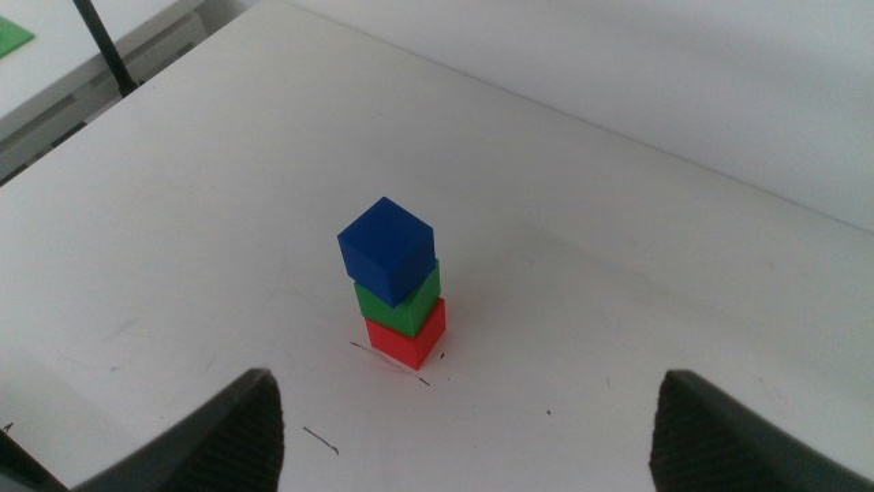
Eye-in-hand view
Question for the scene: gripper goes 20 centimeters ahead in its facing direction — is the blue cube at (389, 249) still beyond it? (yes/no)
Yes

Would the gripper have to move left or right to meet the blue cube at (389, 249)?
To grasp the blue cube at (389, 249), the jaws have to slide left.

